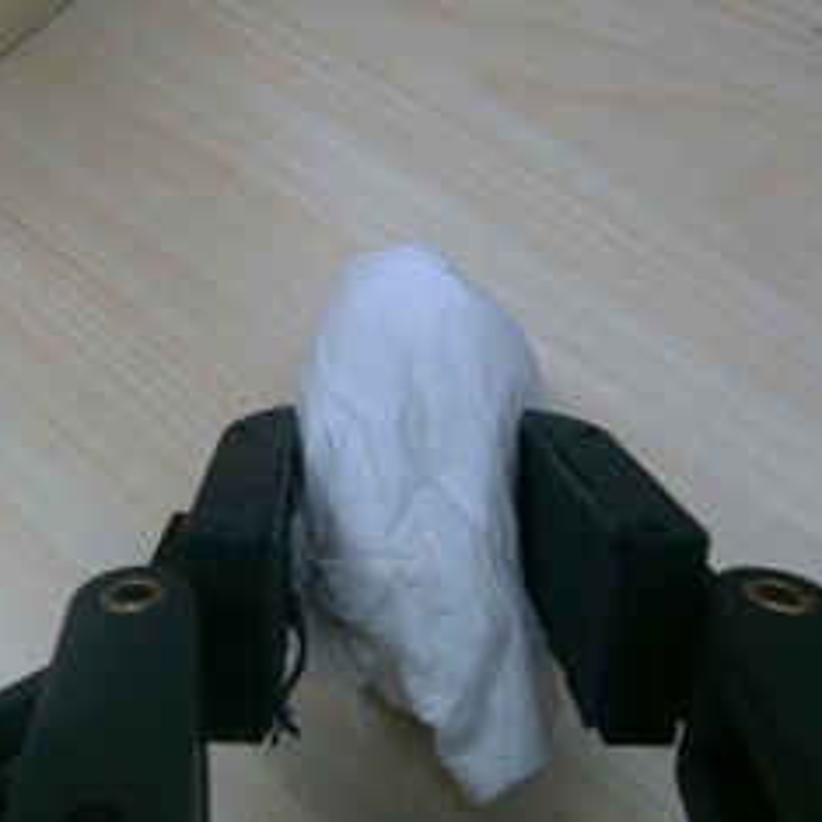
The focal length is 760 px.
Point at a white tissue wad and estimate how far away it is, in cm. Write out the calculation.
Position in the image: (421, 383)
Endpoints: (413, 246), (425, 722)
Apparent span = sqrt((425 - 413)^2 + (722 - 246)^2) = 476 px
Real span: about 6.2 cm
Depth = focal length * real span / apparent span = 760 * 6.2 / 476 = 9.9 cm
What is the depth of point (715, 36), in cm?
17.2
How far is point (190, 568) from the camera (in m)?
0.072
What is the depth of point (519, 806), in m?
0.108
